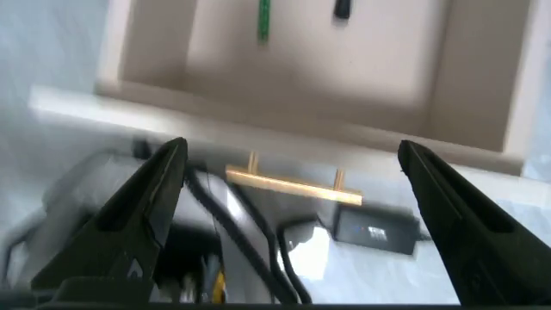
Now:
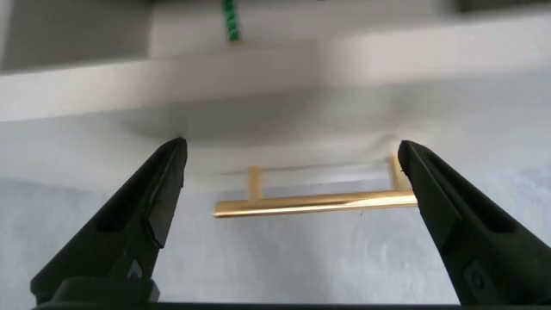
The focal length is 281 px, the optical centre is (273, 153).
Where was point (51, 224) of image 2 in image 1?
[81, 18]
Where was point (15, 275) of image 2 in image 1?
[49, 54]
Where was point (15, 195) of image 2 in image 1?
out of view
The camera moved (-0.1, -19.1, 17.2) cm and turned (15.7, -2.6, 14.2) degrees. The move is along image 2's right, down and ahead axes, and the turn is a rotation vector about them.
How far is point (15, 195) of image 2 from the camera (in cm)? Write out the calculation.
Match in image 1: out of view, so can't triangulate
Estimated depth ≈ 71.8 cm
